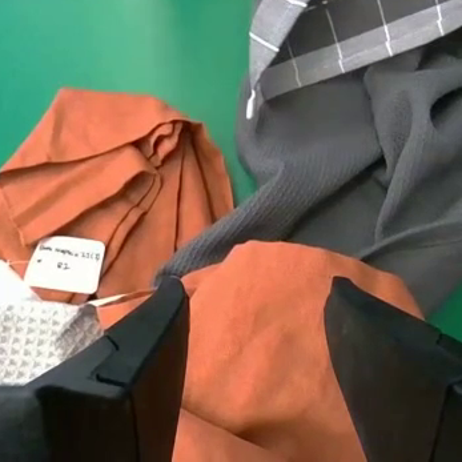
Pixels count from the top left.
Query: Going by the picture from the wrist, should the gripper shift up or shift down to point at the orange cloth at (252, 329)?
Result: down
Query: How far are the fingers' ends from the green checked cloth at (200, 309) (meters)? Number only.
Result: No green checked cloth in this image.
